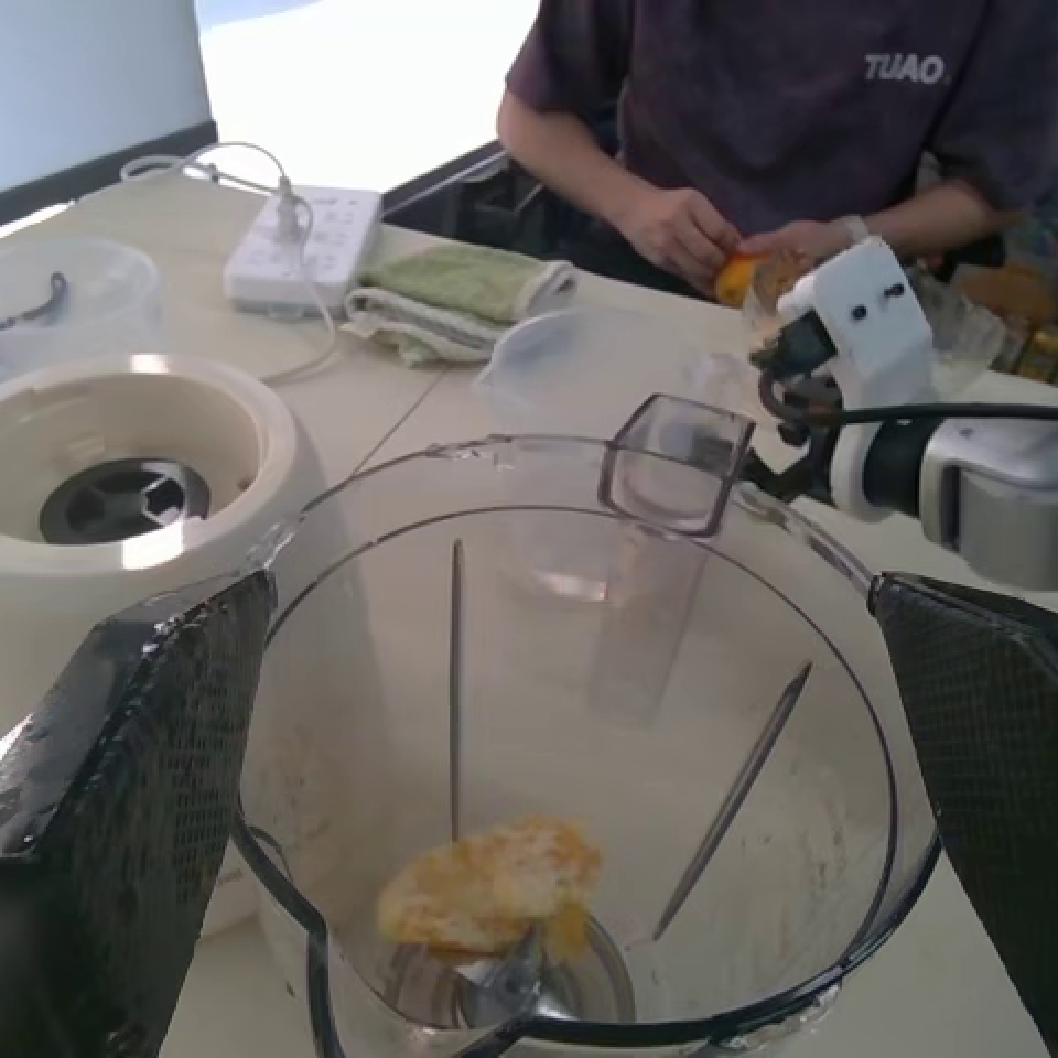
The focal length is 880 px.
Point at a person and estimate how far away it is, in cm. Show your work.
Location: (781, 109)
Edges: (505, 149), (1050, 149)
Size in the image = 1050 - 505 = 545 px
Real size: about 58.2 cm
Distance from the camera = focal length * real size / size in the image = 880 * 58.2 / 545 = 94.0 cm
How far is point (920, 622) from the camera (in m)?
0.089
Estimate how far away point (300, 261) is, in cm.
62.0
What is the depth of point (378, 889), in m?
0.269
